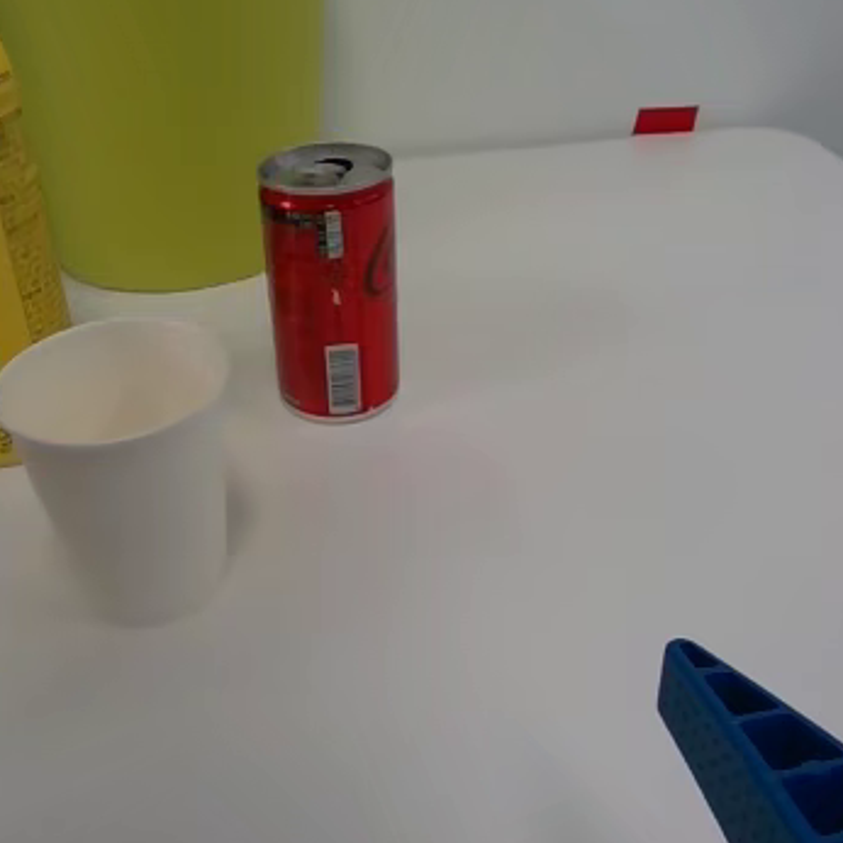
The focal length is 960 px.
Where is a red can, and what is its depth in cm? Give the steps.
Pixel: (330, 278)
Endpoints: (323, 144), (338, 419)
Apparent size = √((338 - 323)² + (419 - 144)²) = 275 px
Actual size ≈ 11.1 cm
Depth = focal length × actual size / apparent size = 960 × 11.1 / 275 = 38.7 cm
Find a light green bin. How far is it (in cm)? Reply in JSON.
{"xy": [147, 23], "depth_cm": 43.5}
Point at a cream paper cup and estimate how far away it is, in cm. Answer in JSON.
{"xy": [118, 464], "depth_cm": 26.7}
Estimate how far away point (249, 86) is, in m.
0.472
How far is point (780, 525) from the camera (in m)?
0.331
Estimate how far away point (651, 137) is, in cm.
66.7
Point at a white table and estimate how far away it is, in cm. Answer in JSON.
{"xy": [464, 790], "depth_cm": 25.4}
